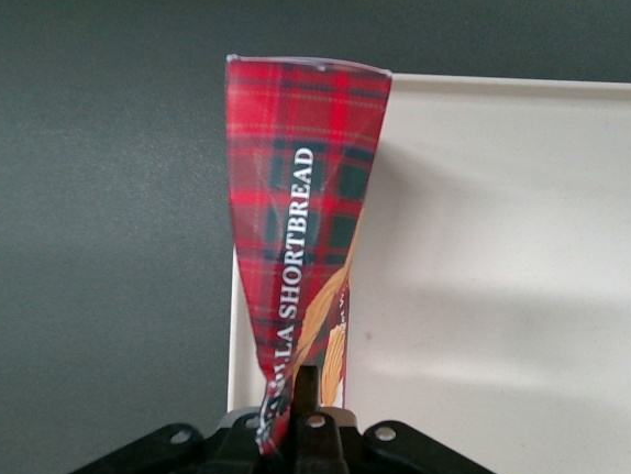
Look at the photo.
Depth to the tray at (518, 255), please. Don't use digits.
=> twenty-one centimetres
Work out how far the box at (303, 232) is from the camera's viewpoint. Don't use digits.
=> ten centimetres
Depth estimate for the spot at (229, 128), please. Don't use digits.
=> ten centimetres
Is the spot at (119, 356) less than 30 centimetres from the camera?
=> yes
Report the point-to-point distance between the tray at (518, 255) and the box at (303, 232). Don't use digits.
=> fifteen centimetres
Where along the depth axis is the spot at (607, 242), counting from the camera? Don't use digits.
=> twenty-one centimetres
